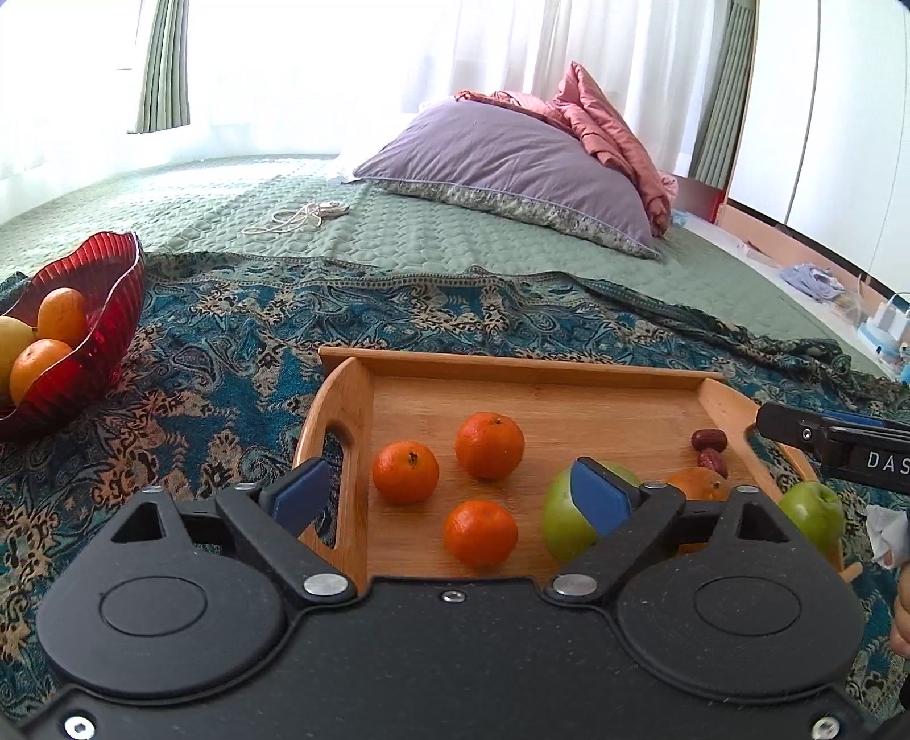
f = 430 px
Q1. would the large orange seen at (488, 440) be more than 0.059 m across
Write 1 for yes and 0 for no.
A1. 0

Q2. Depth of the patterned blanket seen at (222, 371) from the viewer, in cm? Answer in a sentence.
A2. The camera is separated from the patterned blanket seen at (222, 371) by 29.3 cm.

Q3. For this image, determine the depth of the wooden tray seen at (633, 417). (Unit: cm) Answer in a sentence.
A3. Seen from the camera, the wooden tray seen at (633, 417) lies at a depth of 32.0 cm.

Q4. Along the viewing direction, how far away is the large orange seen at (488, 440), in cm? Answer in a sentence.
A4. In camera coordinates, the large orange seen at (488, 440) has a depth of 23.5 cm.

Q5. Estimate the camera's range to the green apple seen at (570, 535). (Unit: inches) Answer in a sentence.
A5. Looking through the camera, the green apple seen at (570, 535) is about 7.1 in away.

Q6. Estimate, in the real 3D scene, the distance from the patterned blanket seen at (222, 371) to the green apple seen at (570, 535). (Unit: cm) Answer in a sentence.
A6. distance from the patterned blanket seen at (222, 371) to the green apple seen at (570, 535) is roughly 26.7 cm

